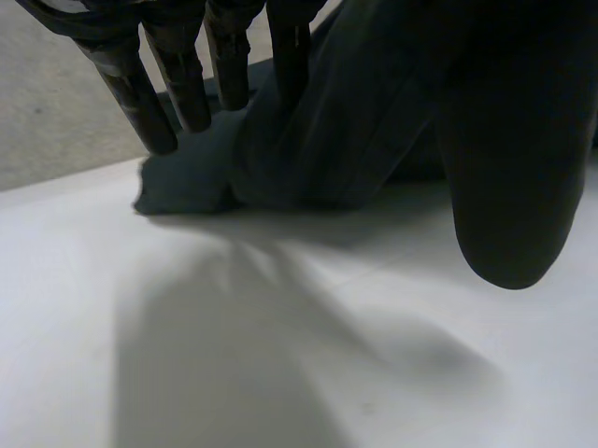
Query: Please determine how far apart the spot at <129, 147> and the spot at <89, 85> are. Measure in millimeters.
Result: 105 mm
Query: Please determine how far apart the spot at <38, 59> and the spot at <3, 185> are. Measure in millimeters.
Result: 192 mm
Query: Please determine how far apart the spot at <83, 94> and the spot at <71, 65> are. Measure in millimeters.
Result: 41 mm
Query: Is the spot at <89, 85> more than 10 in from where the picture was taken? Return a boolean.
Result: true
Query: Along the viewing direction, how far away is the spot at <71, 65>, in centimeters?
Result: 53.6 cm
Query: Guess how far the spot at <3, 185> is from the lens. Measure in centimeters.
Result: 54.2 cm
